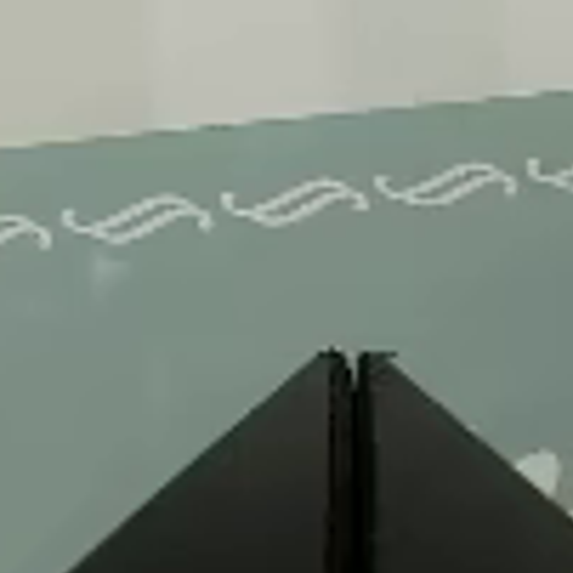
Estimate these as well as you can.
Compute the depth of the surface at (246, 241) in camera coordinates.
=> 0.307m
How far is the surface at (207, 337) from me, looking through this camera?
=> 0.311m
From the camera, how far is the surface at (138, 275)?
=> 0.306m
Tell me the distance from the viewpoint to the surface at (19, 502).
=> 0.314m
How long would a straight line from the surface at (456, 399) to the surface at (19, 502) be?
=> 0.102m
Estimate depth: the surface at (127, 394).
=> 0.311m
